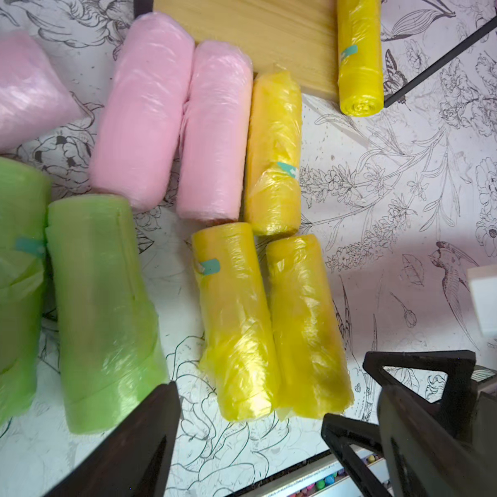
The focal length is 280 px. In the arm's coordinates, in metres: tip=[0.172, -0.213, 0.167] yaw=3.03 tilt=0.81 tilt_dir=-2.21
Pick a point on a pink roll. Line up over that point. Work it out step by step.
Pink roll: pixel (141, 123)
Where the gripper would land: (192, 344)
Offset right in the picture ≈ -0.053 m
Offset up in the picture ≈ 0.150 m
Picture right, in the arm's axes = (cos(yaw), sin(yaw)) = (cos(3.03), sin(3.03)) = (-0.994, 0.111)
Picture up, in the arm's axes = (-sin(yaw), cos(yaw)) = (-0.111, -0.994)
Move = offset right × picture right + offset up × picture up = -0.053 × (-0.994, 0.111) + 0.150 × (-0.111, -0.994) = (0.036, -0.155) m
Target = tip + move = (0.172, -0.213) + (0.036, -0.155) = (0.208, -0.368) m
Length of the move = √(0.036² + (-0.155)²) = 0.159 m
Lined up already (within 0.02 m)? 0.159 ≥ 0.02, so no
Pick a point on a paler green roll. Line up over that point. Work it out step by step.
Paler green roll: pixel (113, 366)
Where the gripper would land: (192, 344)
Offset right in the picture ≈ -0.054 m
Offset up in the picture ≈ -0.004 m
Picture right, in the arm's axes = (cos(yaw), sin(yaw)) = (cos(3.03), sin(3.03)) = (-0.994, 0.111)
Picture up, in the arm's axes = (-sin(yaw), cos(yaw)) = (-0.111, -0.994)
Move = offset right × picture right + offset up × picture up = -0.054 × (-0.994, 0.111) + (-0.004) × (-0.111, -0.994) = (0.054, -0.002) m
Target = tip + move = (0.172, -0.213) + (0.054, -0.002) = (0.226, -0.215) m
Length of the move = √(0.054² + (-0.002)²) = 0.054 m
Lined up already (within 0.02 m)? 0.054 ≥ 0.02, so no
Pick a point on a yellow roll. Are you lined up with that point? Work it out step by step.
Yellow roll: pixel (317, 385)
Where the gripper would land: (192, 344)
Offset right in the picture ≈ 0.090 m
Offset up in the picture ≈ -0.029 m
Picture right, in the arm's axes = (cos(yaw), sin(yaw)) = (cos(3.03), sin(3.03)) = (-0.994, 0.111)
Picture up, in the arm's axes = (-sin(yaw), cos(yaw)) = (-0.111, -0.994)
Move = offset right × picture right + offset up × picture up = 0.090 × (-0.994, 0.111) + (-0.029) × (-0.111, -0.994) = (-0.086, 0.039) m
Target = tip + move = (0.172, -0.213) + (-0.086, 0.039) = (0.086, -0.174) m
Length of the move = √((-0.086)² + 0.039²) = 0.094 m
Lined up (within 0.02 m)? 0.094 ≥ 0.02, so no
